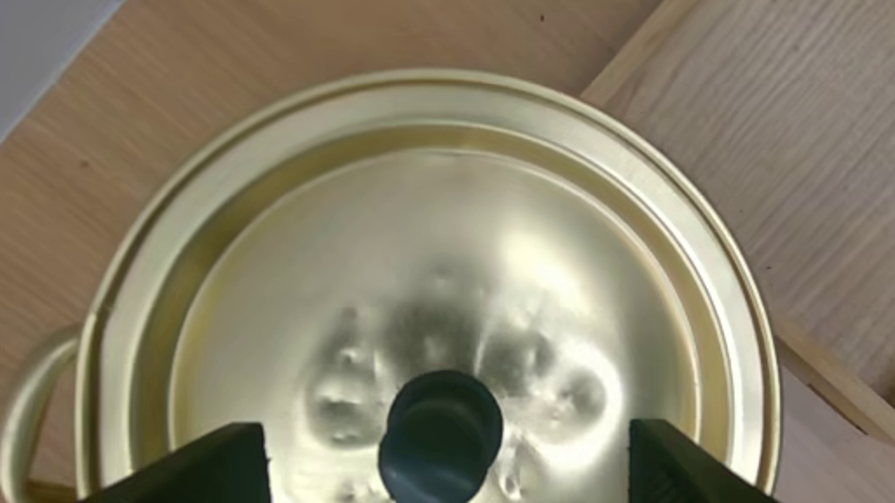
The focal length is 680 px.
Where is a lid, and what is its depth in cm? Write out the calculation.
Location: (393, 227)
Edges: (81, 385), (777, 385)
Span in the image = 777 - 81 = 696 px
Physical span ~ 16.6 cm
Depth = focal length * physical span / span in the image = 680 * 16.6 / 696 = 16.2 cm
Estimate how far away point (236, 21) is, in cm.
24.3
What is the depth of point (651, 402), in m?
0.171
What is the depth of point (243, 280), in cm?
16.2
